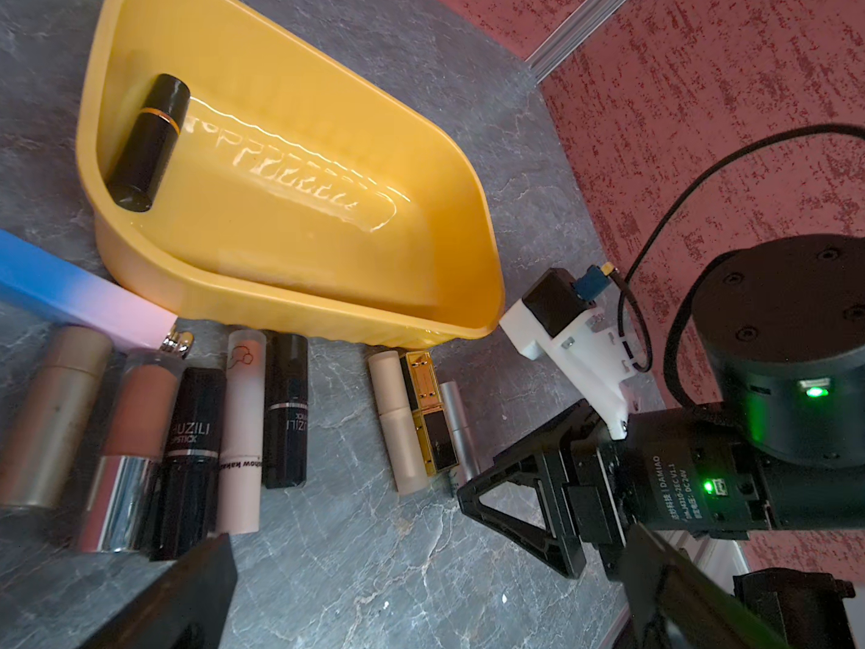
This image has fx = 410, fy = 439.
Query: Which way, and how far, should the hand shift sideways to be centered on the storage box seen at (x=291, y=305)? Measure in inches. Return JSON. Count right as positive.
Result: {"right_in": -2.4}
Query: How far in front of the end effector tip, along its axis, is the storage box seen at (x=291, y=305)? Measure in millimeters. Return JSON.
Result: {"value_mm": 108}
